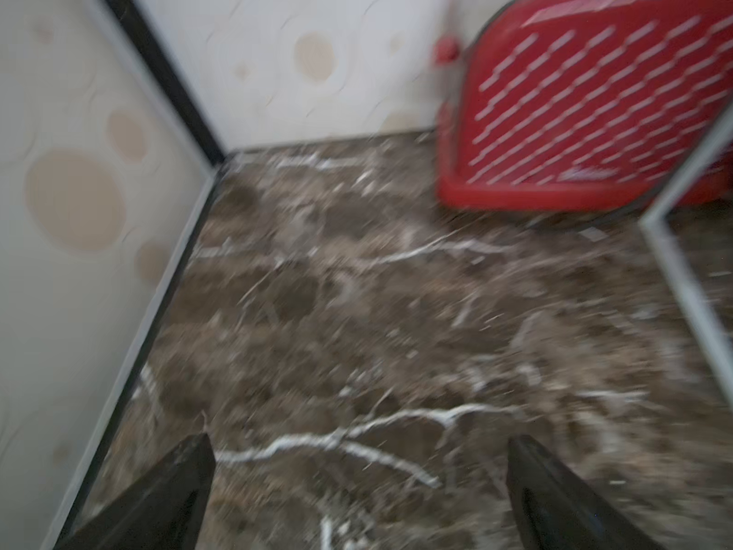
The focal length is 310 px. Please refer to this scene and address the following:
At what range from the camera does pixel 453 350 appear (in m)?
0.290

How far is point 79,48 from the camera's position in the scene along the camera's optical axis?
33.5 centimetres

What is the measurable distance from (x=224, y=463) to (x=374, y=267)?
0.744 ft

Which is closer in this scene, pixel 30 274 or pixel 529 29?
pixel 529 29

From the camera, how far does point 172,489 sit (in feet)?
0.243

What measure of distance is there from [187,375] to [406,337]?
0.754 feet

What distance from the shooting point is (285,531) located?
23.7 centimetres

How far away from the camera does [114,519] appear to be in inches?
2.42

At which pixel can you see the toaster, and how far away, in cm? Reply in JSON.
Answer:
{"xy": [588, 94], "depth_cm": 24.8}

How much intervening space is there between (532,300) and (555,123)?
149mm

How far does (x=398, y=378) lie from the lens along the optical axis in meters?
0.284

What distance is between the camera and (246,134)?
52.0cm

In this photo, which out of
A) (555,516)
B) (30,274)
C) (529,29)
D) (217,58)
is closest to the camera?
(555,516)

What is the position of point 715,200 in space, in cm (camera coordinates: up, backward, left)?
(7.3, -33.0, -36.2)

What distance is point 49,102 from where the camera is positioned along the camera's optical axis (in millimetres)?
305

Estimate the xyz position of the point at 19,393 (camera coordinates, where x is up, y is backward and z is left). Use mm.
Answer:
(-103, -274, 322)

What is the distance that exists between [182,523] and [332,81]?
0.493 m

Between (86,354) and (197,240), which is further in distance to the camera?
(197,240)
